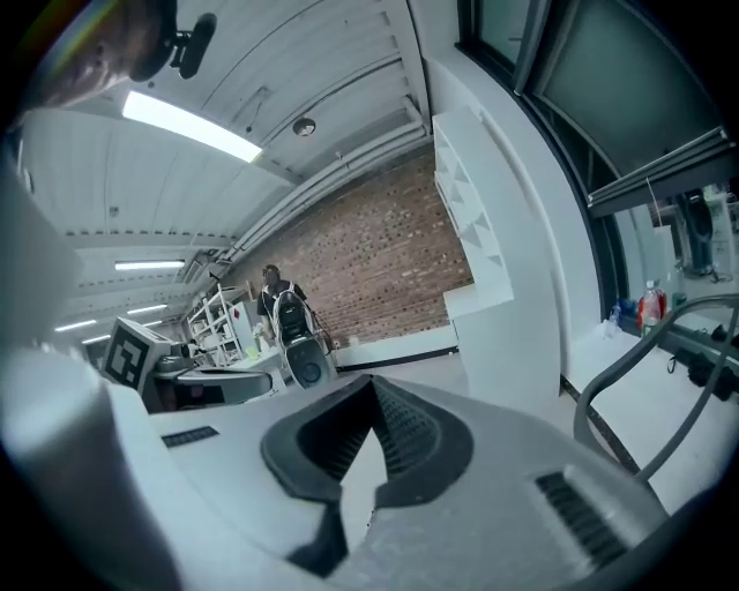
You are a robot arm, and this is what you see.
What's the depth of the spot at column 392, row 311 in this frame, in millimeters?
2165 mm

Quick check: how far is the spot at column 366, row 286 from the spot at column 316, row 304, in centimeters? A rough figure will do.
86 cm

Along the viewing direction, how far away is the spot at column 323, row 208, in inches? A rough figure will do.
91 in

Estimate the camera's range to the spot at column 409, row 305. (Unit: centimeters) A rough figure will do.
208 cm

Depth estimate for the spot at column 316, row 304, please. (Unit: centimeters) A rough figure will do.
254 cm

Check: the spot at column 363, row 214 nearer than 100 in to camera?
Yes

